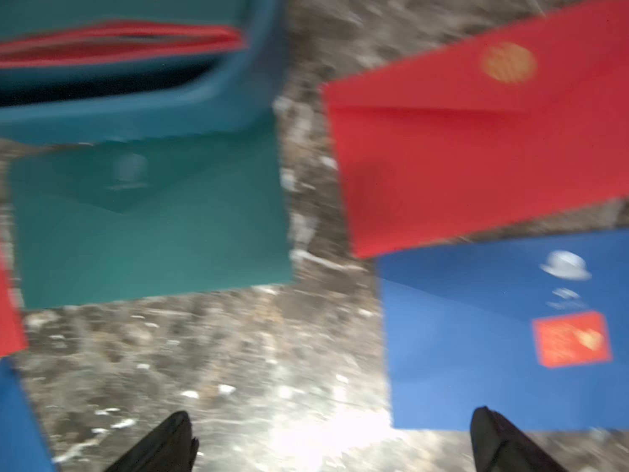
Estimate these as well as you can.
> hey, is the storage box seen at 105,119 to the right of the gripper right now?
no
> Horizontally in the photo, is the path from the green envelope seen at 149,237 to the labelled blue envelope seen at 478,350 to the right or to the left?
right
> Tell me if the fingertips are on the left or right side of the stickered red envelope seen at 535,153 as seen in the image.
left
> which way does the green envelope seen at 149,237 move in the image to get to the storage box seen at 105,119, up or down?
up
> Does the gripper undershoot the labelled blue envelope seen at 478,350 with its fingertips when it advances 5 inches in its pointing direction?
no
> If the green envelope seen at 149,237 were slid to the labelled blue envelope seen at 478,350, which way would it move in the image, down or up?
down
